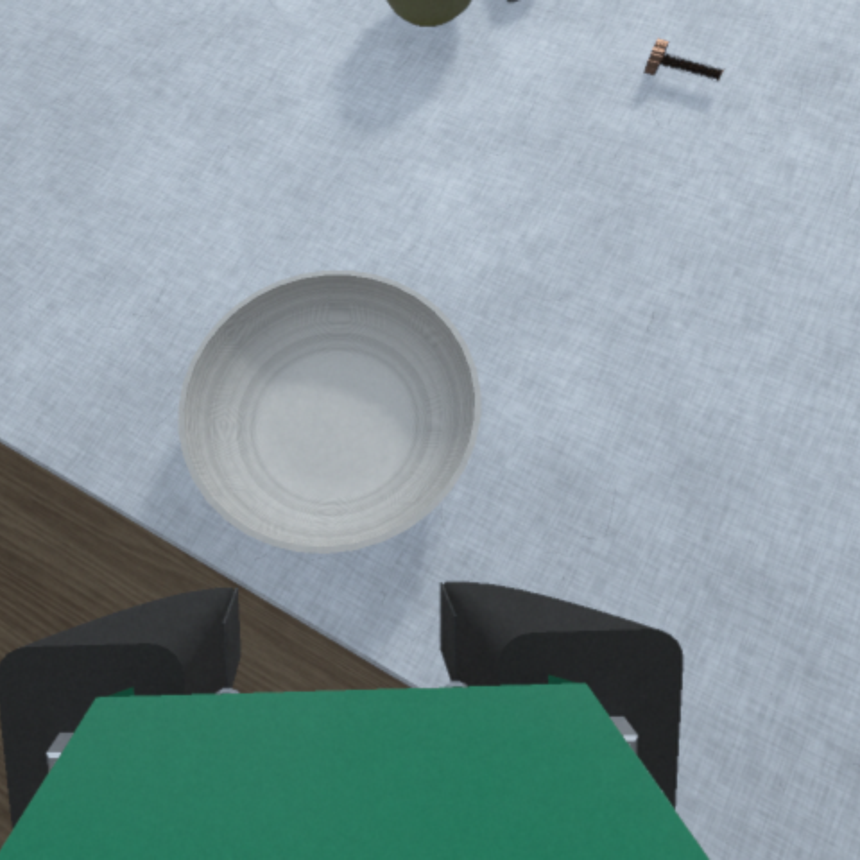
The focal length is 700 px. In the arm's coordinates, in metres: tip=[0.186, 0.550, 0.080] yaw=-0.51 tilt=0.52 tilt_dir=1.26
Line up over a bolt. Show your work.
Bolt: pixel (678, 63)
Going straight down, the gripper lands at: (383, 653)
Error right in the picture ≈ 0.194 m
Error up in the picture ≈ 0.329 m
Picture right, in the arm's axes = (cos(yaw), sin(yaw)) = (cos(-0.51), sin(-0.51)) = (0.873, -0.488)
Picture up, in the arm's axes = (-sin(yaw), cos(yaw)) = (0.488, 0.873)
Move = error right × picture right + error up × picture up = 0.194 × (0.873, -0.488) + 0.329 × (0.488, 0.873) = (0.330, 0.193) m
Target = tip + move = (0.186, 0.550) + (0.330, 0.193) = (0.516, 0.743) m
Distance to move = √(0.330² + 0.193²) = 0.382 m
Lined up to begin with (within 0.02 m)? 0.382 ≥ 0.02, so no
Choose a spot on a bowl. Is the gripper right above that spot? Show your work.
Bowl: pixel (328, 411)
Going straight down, the gripper lands at: (383, 653)
Error right in the picture ≈ -0.023 m
Error up in the picture ≈ 0.125 m
Picture right, in the arm's axes = (cos(yaw), sin(yaw)) = (cos(-0.51), sin(-0.51)) = (0.873, -0.488)
Picture up, in the arm's axes = (-sin(yaw), cos(yaw)) = (0.488, 0.873)
Move = error right × picture right + error up × picture up = -0.023 × (0.873, -0.488) + 0.125 × (0.488, 0.873) = (0.041, 0.120) m
Target = tip + move = (0.186, 0.550) + (0.041, 0.120) = (0.227, 0.670) m
Distance to move = √(0.041² + 0.120²) = 0.127 m
Lined up (within 0.02 m)? 0.127 ≥ 0.02, so no
